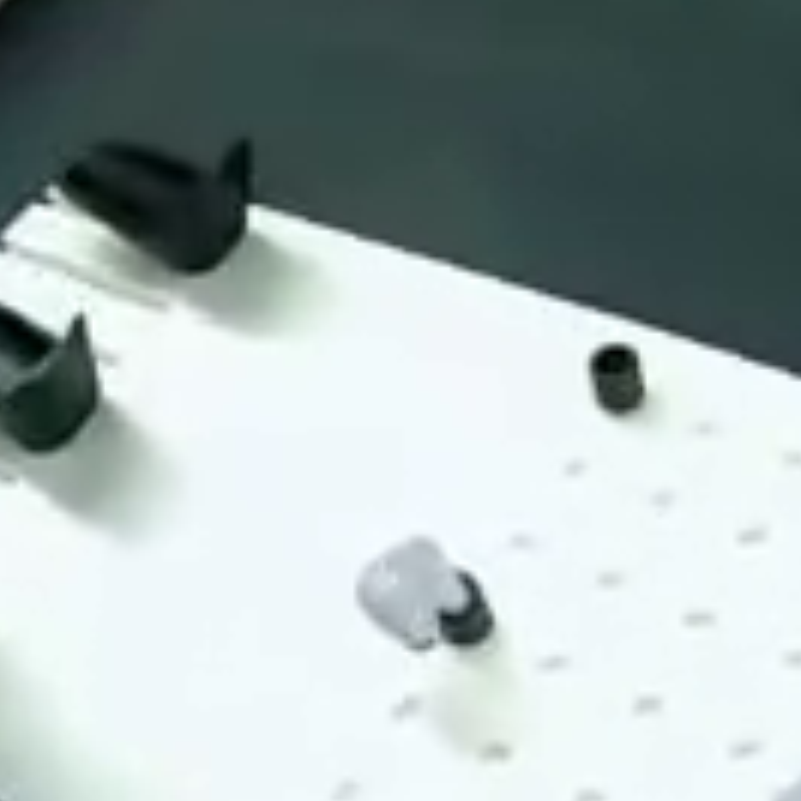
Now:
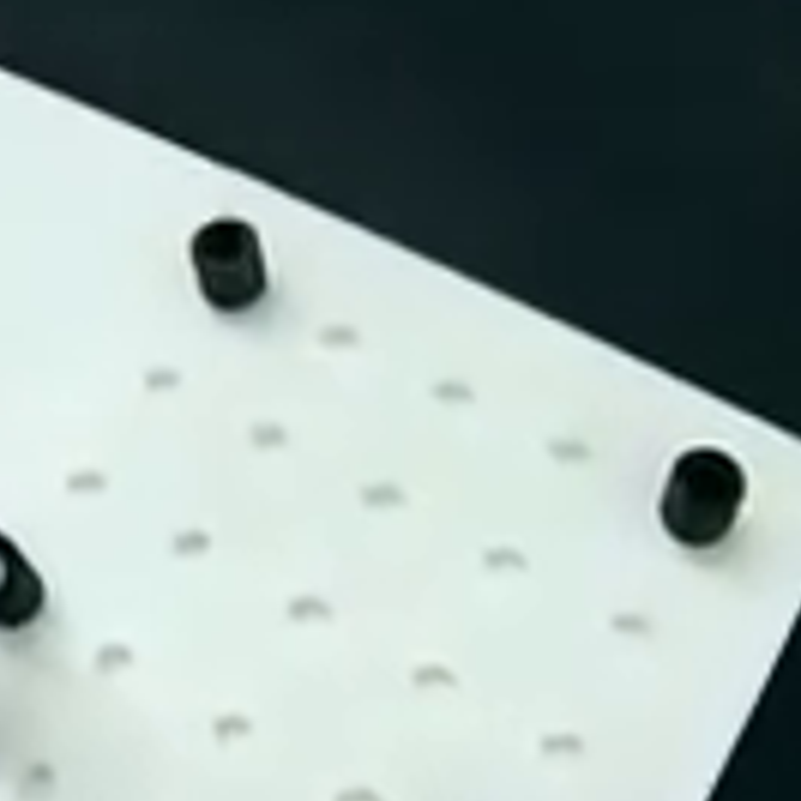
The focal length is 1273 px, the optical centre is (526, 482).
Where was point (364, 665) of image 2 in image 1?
[744, 654]
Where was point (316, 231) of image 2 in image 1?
[682, 353]
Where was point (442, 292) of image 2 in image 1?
[783, 389]
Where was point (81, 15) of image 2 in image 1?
[464, 210]
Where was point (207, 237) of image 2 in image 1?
[600, 360]
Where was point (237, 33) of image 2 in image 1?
[593, 215]
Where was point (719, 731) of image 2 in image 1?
out of view
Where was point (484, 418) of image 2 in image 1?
out of view
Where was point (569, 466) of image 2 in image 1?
out of view
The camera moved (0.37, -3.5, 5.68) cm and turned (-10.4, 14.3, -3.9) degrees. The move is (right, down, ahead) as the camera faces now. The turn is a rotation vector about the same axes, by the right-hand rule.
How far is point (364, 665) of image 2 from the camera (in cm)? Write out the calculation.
Same point in image 1: (744, 654)
Lens distortion: small
Corrected for the turn = (744, 654) rotated by (10.4, -14.3, 3.9) degrees = (419, 424)
Disparity in y = 424 - 665 = -241 px
Pixels from centre = 424 - 482 = -58 px
Depth = (focal length * move down - pixels from centre * move ahead) / disparity = (1273 * (-3.5) - (-58) * 5.68) / (-241) = (-4455.5 - (-329.44)) / (-241) = -4126.06 / (-241) = 17.1 cm
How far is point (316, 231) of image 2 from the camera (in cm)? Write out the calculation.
Same point in image 1: (682, 353)
Lens distortion: small
Corrected for the turn = (682, 353) rotated by (10.4, -14.3, 3.9) degrees = (379, 112)
Disparity in y = 112 - 231 = -119 px
Pixels from centre = 112 - 482 = -370 px
Depth = (focal length * move down - pixels from centre * move ahead) / disparity = (1273 * (-3.5) - (-370) * 5.68) / (-119) = (-4455.5 - (-2101.6)) / (-119) = -2353.9 / (-119) = 19.8 cm
